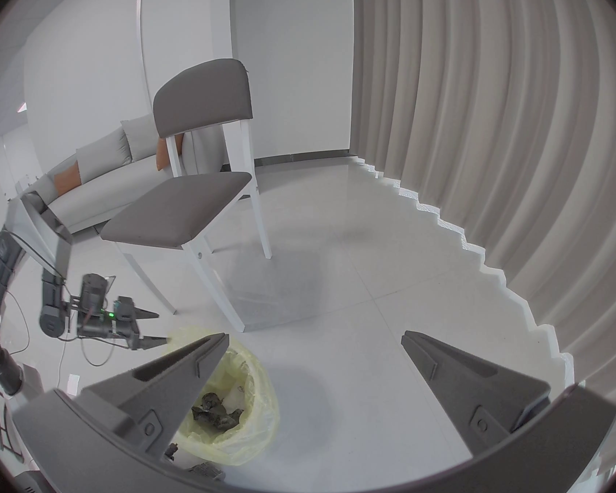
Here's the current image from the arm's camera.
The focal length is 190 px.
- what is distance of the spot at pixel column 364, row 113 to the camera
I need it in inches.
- It's 62.7 in away.
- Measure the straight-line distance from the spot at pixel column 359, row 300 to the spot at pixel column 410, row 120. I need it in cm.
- Straight line: 134.8 cm.
